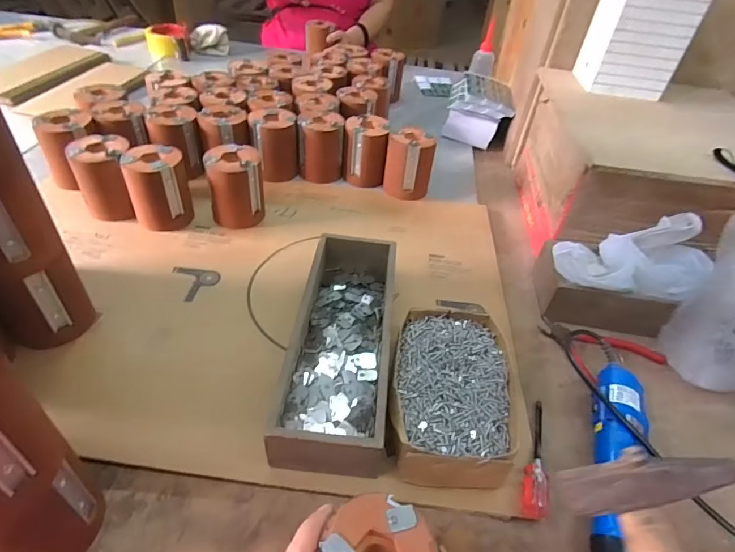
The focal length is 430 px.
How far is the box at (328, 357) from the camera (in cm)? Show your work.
Edges: (347, 236), (324, 473)
Physical size ≈ 26.7 cm
Size in pixels = √((347 - 324)² + (473 - 236)²) = 238 px
Distance = focal length × physical size / size in pixels = 430 × 26.7 / 238 = 48.2 cm
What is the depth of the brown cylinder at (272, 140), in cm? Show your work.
Edges: (271, 108), (274, 182)
Physical size ≈ 12.8 cm
Size in pixels = √((274 - 271)² + (182 - 108)²) = 74 px
Distance = focal length × physical size / size in pixels = 430 × 12.8 / 74 = 74.4 cm
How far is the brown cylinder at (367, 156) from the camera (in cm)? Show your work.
Edges: (367, 114), (367, 188)
Physical size ≈ 12.9 cm
Size in pixels = 188 - 114 = 74 px
Distance = focal length × physical size / size in pixels = 430 × 12.9 / 74 = 75.0 cm
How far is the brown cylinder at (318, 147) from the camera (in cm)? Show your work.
Edges: (321, 111), (321, 183)
Physical size ≈ 12.8 cm
Size in pixels = 183 - 111 = 72 px
Distance = focal length × physical size / size in pixels = 430 × 12.8 / 72 = 76.4 cm
